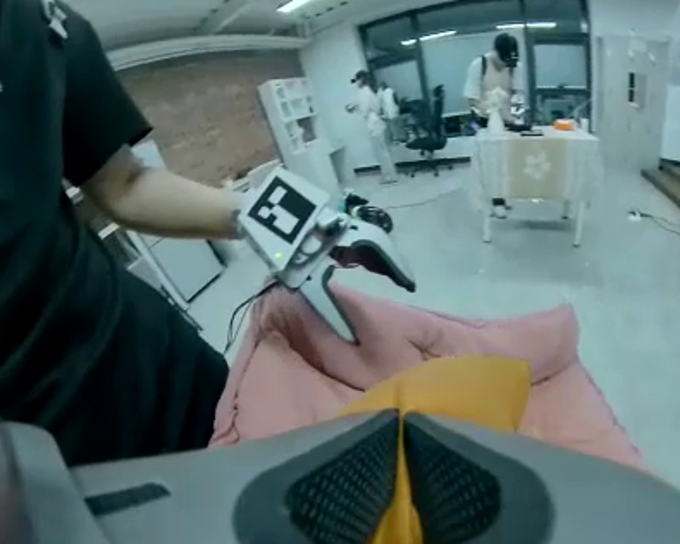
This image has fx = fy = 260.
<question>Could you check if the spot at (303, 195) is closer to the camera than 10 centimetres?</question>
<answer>No.</answer>
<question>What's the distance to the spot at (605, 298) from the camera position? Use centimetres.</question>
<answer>96.3 centimetres.</answer>
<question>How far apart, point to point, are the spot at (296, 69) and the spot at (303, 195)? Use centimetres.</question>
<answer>445.7 centimetres.</answer>
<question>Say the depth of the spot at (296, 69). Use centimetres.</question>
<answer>349.9 centimetres.</answer>
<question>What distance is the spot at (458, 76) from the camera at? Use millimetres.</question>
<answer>2988 millimetres.</answer>
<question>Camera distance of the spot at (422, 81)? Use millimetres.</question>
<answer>3283 millimetres.</answer>
